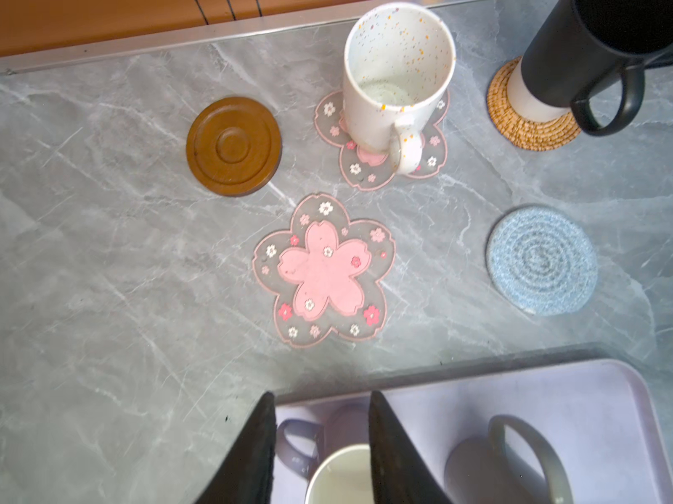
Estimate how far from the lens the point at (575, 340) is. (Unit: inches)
11.7 inches
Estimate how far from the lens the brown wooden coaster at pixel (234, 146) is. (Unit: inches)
12.5 inches
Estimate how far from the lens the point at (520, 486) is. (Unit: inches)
8.8 inches
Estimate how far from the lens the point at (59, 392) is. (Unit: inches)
11.6 inches
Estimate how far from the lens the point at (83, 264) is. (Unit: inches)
12.2 inches
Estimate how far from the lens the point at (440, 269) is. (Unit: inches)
12.1 inches
